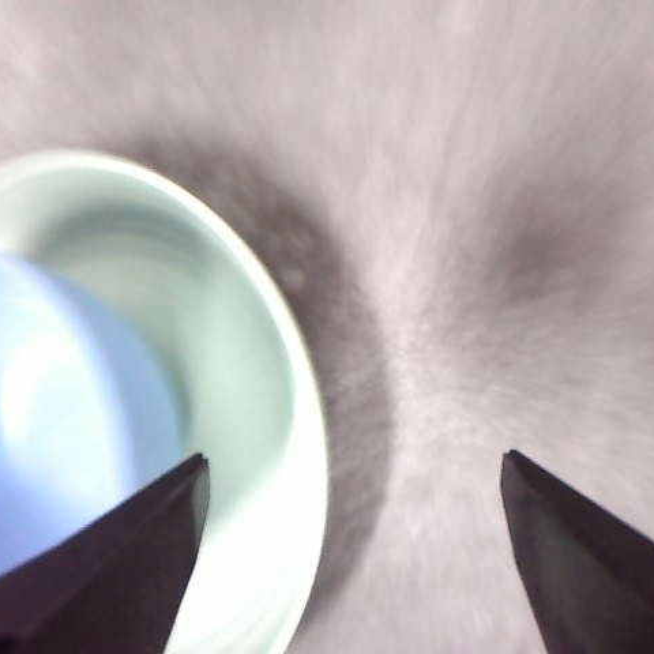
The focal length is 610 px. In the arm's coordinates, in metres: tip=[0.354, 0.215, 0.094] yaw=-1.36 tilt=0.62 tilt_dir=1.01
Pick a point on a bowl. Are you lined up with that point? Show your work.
Bowl: at (44, 412)
Going straight down, the gripper lands at: (449, 438)
Gap right in the image ~ -0.144 m
Gap up in the image ~ 0.001 m
Image right, in the arm's axes = (cos(yaw), sin(yaw)) = (cos(-1.36), sin(-1.36)) = (0.209, -0.978)
Image up, in the arm's axes = (-sin(yaw), cos(yaw)) = (0.978, 0.209)
Move = gap right * image right + gap up * image up = -0.144 * (0.209, -0.978) + 0.001 * (0.978, 0.209) = (-0.029, 0.141) m
New position = tip + move = (0.354, 0.215) + (-0.029, 0.141) = (0.325, 0.356) m
Distance to move = sqrt((-0.029)**2 + 0.141**2) = 0.144 m
Lined up (within 0.02 m)? 0.144 >= 0.02, so no
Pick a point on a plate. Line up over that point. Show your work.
Plate: at (98, 218)
Going straight down, the gripper lands at: (449, 438)
Gap right in the image ~ -0.130 m
Gap up in the image ~ 0.072 m
Image right, in the arm's axes = (cos(yaw), sin(yaw)) = (cos(-1.36), sin(-1.36)) = (0.209, -0.978)
Image up, in the arm's axes = (-sin(yaw), cos(yaw)) = (0.978, 0.209)
Move = gap right * image right + gap up * image up = -0.130 * (0.209, -0.978) + 0.072 * (0.978, 0.209) = (0.043, 0.142) m
New position = tip + move = (0.354, 0.215) + (0.043, 0.142) = (0.397, 0.357) m
Distance to move = sqrt(0.043**2 + 0.142**2) = 0.148 m
Lined up before the move (within 0.02 m)? 0.148 >= 0.02, so no
